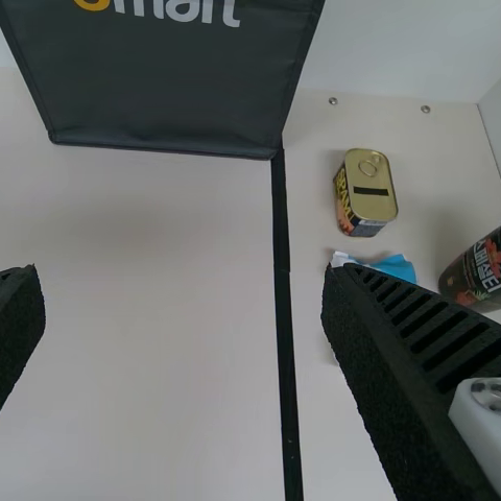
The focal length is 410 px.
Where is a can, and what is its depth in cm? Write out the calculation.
Location: (363, 182)
Edge pixels: (360, 149), (369, 236)
Size in pixels = √((369 - 360)² + (236 - 149)²) = 87 px
True size ≈ 10.6 cm
Distance from the camera = focal length × true size / size in pixels = 410 × 10.6 / 87 = 50.0 cm
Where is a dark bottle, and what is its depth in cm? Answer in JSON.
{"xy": [500, 271], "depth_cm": 38.2}
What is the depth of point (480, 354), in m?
0.073
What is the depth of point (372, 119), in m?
0.578
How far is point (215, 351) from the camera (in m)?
0.429
